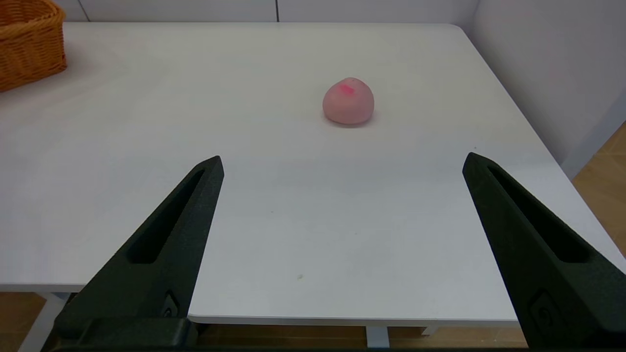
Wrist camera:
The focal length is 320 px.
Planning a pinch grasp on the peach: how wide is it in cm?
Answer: Around 6.2 centimetres
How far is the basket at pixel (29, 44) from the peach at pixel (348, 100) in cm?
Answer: Around 45.0 centimetres
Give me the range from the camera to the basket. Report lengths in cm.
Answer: Around 43.6 centimetres
